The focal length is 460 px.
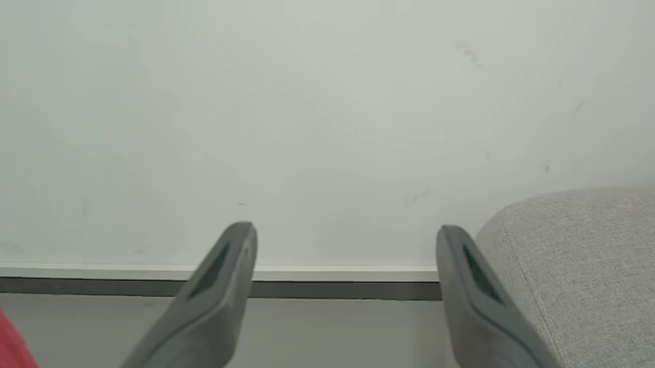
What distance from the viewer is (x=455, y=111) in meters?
0.66

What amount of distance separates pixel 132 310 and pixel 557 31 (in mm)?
836

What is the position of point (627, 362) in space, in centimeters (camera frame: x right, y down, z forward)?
(17.6, 10.5, 25.3)

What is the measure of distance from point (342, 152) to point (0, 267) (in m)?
0.71

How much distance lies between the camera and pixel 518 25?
601mm

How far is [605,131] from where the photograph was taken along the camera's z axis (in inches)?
25.46

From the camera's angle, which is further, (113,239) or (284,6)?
(113,239)

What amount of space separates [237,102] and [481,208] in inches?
16.32

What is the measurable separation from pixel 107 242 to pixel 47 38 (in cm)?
35.4

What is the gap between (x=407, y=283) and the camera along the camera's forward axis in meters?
0.80

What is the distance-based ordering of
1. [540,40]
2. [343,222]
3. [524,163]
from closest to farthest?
[540,40]
[524,163]
[343,222]

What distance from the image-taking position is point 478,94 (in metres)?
0.65

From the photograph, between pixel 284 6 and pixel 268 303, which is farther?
pixel 268 303

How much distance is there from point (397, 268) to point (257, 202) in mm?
267

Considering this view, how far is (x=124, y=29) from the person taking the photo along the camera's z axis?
67.2cm

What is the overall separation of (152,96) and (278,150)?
0.20 meters

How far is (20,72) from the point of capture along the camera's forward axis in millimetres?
721

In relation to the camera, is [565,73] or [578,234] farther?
[565,73]

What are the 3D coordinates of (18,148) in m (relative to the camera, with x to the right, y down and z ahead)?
(-0.510, -0.058, 0.781)

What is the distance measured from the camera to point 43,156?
2.564ft

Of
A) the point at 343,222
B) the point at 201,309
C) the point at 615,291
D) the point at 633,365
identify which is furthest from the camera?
the point at 343,222

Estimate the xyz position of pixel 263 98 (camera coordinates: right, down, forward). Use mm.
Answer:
(-94, -127, 691)

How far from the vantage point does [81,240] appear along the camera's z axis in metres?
0.85
